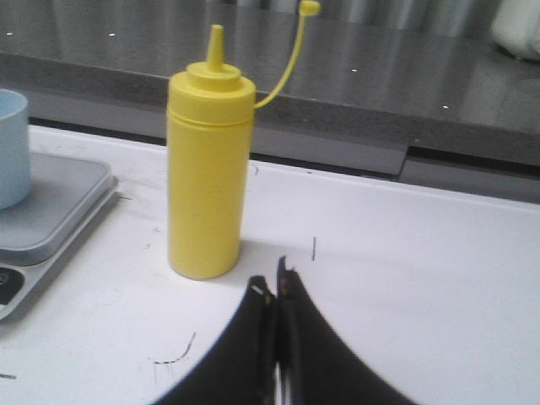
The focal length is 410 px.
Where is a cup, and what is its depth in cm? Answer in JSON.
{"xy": [15, 180], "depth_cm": 34.1}
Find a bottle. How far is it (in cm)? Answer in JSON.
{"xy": [211, 105], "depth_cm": 26.4}
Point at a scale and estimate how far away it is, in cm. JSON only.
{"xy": [72, 189], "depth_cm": 38.4}
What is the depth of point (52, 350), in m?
0.282
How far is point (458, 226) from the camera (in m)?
0.468
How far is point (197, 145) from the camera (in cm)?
27.1
